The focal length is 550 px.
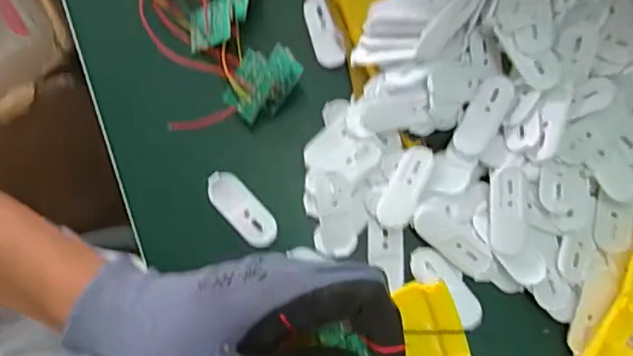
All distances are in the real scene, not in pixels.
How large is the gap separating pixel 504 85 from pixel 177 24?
201 mm

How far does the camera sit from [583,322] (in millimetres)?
294

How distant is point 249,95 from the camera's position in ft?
1.06

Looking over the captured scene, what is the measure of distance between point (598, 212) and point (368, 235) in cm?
12.5

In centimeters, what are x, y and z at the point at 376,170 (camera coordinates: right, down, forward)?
(3.5, -0.4, 31.8)

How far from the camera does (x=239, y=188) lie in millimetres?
325

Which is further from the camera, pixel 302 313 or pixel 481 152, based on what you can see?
pixel 481 152

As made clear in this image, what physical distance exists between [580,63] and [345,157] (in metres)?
0.14

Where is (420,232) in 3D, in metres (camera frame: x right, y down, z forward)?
(0.058, 0.030, 0.307)

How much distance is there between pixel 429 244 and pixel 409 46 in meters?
0.11

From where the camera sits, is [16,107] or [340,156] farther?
[16,107]

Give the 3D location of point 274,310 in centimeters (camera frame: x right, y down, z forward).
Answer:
(-1.8, 5.7, 23.6)

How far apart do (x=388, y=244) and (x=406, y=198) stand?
1.13 inches

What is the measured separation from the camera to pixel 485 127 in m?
0.31

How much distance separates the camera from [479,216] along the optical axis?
30.5 cm

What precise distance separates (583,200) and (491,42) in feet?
0.33

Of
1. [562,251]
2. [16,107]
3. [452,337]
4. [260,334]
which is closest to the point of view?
[260,334]

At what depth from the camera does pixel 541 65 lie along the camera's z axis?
291 mm

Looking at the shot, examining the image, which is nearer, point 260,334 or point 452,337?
point 260,334

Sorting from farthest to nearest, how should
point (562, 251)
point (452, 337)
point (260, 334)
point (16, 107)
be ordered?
point (16, 107) → point (562, 251) → point (452, 337) → point (260, 334)

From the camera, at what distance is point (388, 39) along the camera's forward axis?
1.023 feet

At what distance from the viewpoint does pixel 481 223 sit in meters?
0.30

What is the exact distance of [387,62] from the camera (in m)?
0.31
